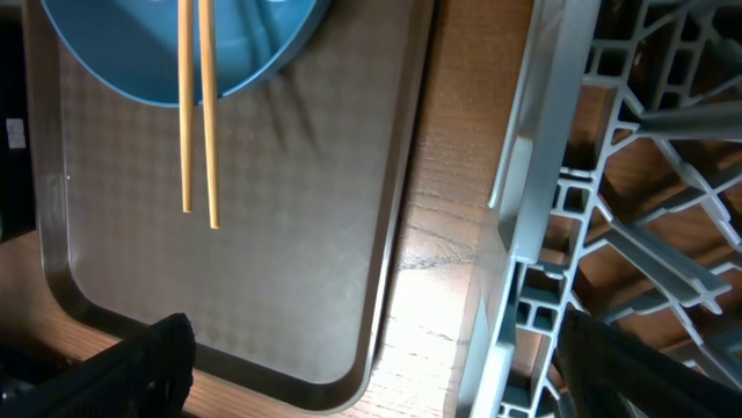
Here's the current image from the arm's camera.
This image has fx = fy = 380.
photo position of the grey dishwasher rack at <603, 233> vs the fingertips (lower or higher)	Higher.
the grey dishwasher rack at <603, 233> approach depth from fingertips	9.6 cm.
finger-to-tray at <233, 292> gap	21.4 cm.
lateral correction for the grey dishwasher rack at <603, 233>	Right.
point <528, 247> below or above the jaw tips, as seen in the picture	Above.
